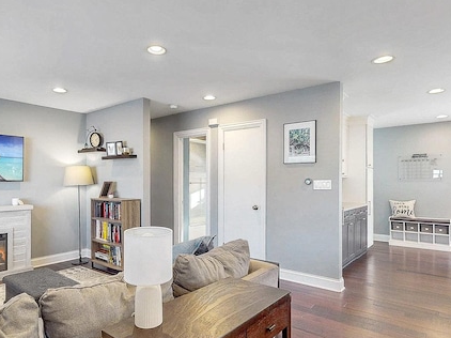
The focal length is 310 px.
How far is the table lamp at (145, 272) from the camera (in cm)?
118.9
